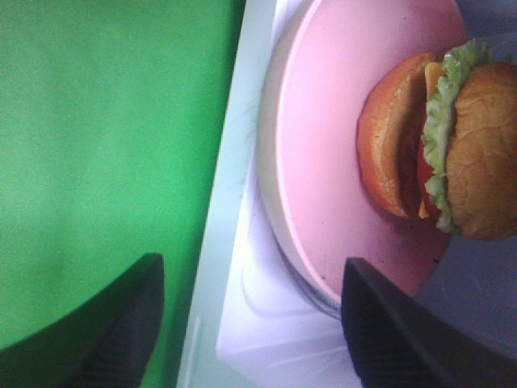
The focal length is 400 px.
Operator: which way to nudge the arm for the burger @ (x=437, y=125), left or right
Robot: right
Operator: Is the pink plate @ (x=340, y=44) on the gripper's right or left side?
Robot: right
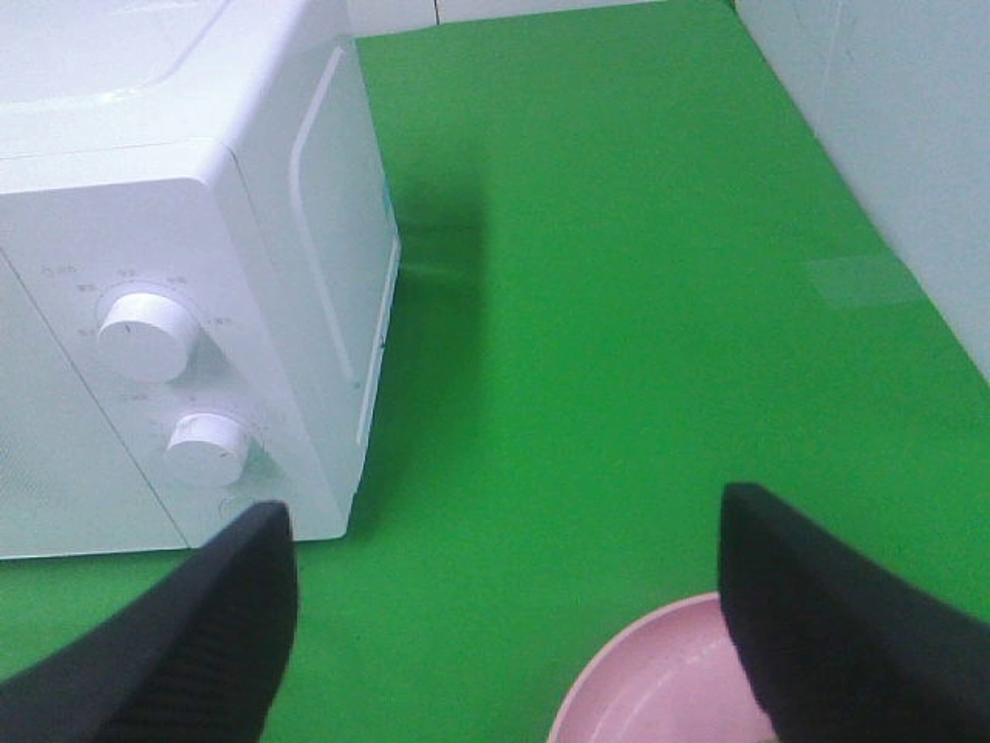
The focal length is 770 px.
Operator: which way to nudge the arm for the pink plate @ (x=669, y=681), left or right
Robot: right
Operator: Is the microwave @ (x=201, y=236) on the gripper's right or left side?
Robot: left
